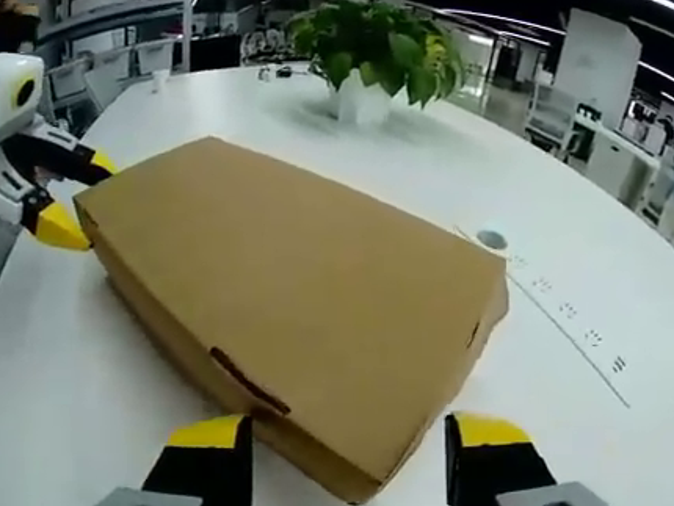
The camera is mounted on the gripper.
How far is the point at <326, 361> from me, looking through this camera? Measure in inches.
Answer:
4.6
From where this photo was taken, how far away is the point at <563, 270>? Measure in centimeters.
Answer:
33.7
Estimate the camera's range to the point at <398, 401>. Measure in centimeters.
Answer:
10.5
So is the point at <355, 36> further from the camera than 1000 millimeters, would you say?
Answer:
no
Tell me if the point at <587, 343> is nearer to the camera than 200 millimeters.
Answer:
no
